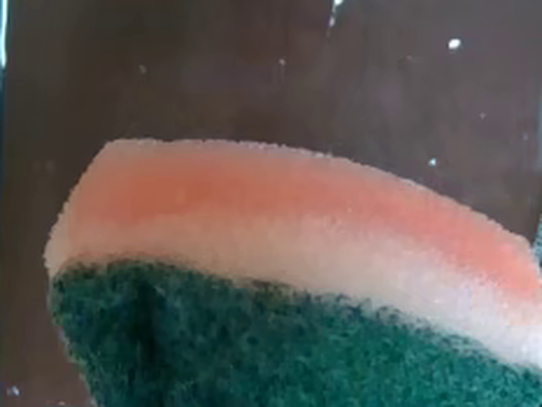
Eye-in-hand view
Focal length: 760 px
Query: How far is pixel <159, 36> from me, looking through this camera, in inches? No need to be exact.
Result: 9 inches.
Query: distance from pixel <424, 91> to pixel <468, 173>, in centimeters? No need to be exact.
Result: 3 centimeters.
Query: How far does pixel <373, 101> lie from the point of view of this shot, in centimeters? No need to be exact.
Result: 23 centimeters.
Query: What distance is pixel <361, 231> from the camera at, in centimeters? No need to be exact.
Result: 7 centimeters.
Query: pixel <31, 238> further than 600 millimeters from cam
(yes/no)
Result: No.
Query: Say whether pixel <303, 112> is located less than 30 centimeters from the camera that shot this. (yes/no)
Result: Yes.
